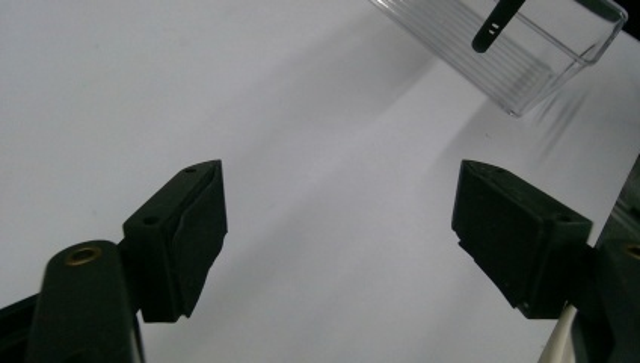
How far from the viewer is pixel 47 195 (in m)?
0.20

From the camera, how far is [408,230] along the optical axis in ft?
0.79

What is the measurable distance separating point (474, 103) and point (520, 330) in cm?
19.5

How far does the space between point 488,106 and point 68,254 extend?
33.3 cm

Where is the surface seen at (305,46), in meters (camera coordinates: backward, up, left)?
(-0.296, 0.123, 0.013)

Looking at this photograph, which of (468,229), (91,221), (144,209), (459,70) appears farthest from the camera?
(459,70)

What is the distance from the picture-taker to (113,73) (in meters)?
0.25

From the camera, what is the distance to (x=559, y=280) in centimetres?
7.3

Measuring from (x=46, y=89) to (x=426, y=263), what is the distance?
0.30 metres

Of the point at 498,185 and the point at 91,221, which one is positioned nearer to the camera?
the point at 498,185

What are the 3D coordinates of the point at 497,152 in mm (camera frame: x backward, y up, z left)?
(-289, 26, -157)

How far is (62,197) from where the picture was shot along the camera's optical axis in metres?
0.20

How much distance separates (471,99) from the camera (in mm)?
310

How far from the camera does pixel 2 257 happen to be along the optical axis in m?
0.19

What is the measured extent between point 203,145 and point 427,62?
0.23 meters

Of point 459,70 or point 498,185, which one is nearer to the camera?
point 498,185

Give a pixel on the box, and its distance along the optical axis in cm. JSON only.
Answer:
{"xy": [530, 62], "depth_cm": 34.5}

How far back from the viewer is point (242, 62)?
0.902 feet
